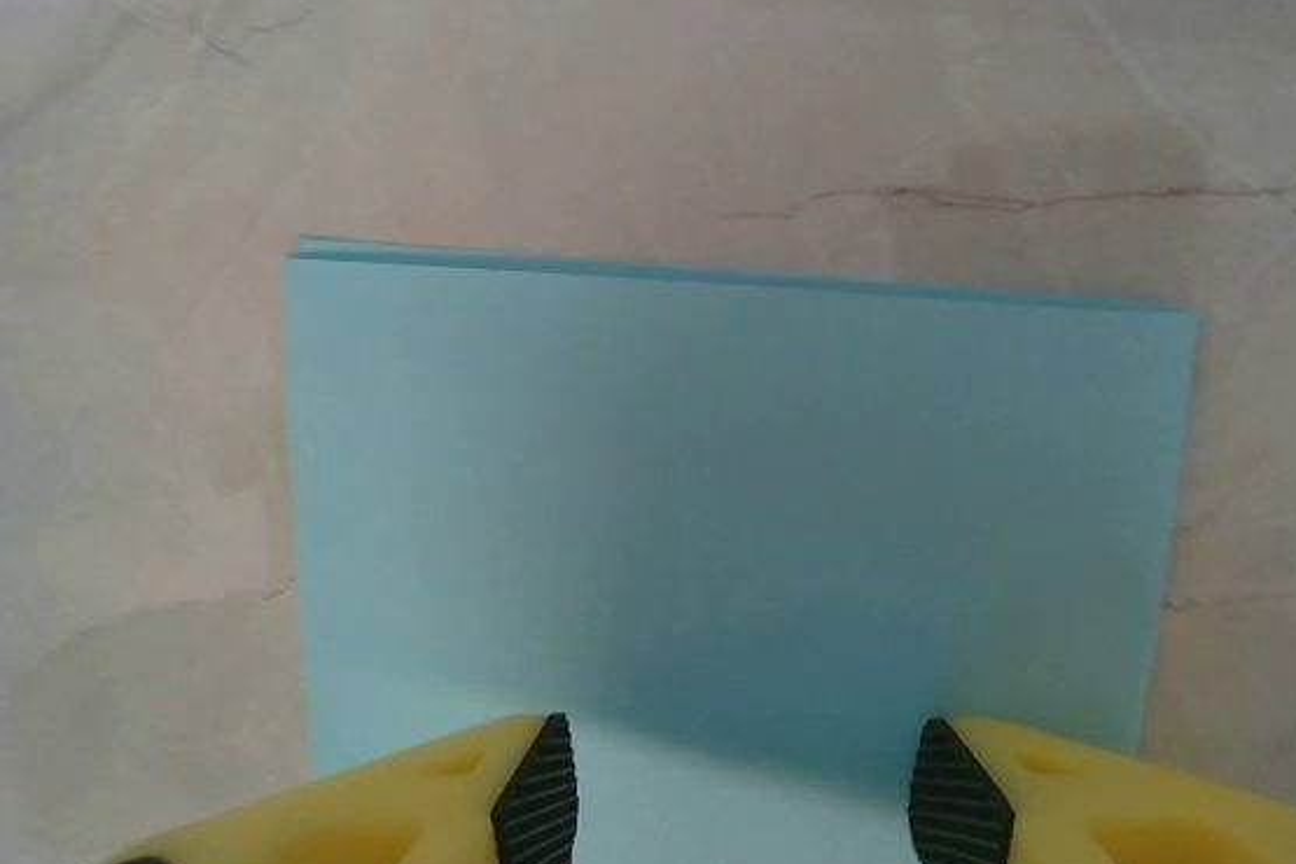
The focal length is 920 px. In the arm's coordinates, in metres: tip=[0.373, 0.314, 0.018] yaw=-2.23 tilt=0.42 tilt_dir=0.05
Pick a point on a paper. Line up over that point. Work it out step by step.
Paper: at (750, 521)
Spot straight below the gripper: (763, 738)
Offset right in the picture ≈ -0.001 m
Offset up in the picture ≈ 0.024 m
Picture right, in the arm's axes = (cos(yaw), sin(yaw)) = (cos(-2.23), sin(-2.23)) = (-0.612, -0.790)
Picture up, in the arm's axes = (-sin(yaw), cos(yaw)) = (0.790, -0.612)
Move = offset right × picture right + offset up × picture up = -0.001 × (-0.612, -0.790) + 0.024 × (0.790, -0.612) = (0.020, -0.014) m
New position = tip + move = (0.373, 0.314) + (0.020, -0.014) = (0.393, 0.300) m
Distance to move = √(0.020² + (-0.014)²) = 0.024 m
Lined up already (within 0.02 m)? 0.024 ≥ 0.02, so no
